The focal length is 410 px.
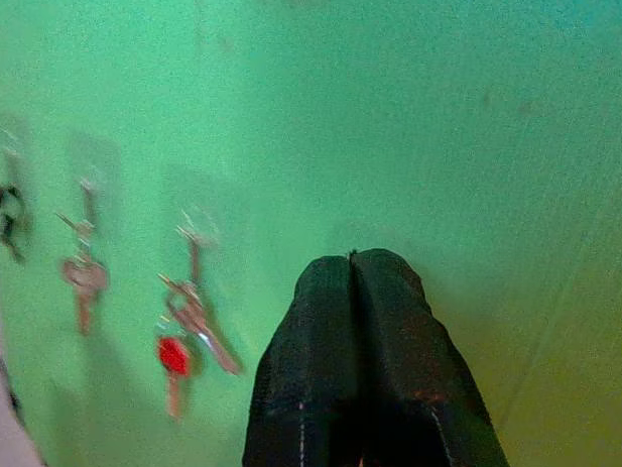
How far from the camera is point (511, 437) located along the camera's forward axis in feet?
0.360

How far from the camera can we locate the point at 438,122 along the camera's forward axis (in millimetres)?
104

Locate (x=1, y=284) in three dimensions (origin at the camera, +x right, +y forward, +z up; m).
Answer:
(-0.263, 0.350, -0.044)

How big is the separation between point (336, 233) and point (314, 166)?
22mm

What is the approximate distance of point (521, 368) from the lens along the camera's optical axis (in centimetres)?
10.5

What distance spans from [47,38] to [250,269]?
17.7cm

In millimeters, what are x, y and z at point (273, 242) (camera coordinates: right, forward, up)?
(-13, 147, -3)

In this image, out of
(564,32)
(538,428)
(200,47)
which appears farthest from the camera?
(200,47)

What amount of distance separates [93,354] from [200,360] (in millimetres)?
113

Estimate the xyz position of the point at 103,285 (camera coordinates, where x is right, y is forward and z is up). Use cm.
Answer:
(-11.7, 23.1, -2.9)

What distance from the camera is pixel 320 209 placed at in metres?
0.132

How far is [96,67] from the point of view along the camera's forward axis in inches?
7.65

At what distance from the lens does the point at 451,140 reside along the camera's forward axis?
103mm

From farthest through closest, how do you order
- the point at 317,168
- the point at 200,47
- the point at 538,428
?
the point at 200,47, the point at 317,168, the point at 538,428

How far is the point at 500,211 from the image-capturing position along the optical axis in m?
0.099

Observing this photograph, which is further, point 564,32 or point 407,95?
point 407,95

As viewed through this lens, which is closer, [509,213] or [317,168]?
[509,213]

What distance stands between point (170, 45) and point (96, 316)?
0.550 feet

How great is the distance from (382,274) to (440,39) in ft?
0.198

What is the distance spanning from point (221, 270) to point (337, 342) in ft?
0.359

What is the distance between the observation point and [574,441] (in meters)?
0.102

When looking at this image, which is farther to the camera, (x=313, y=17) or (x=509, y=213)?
(x=313, y=17)

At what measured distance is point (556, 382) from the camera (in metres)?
0.101
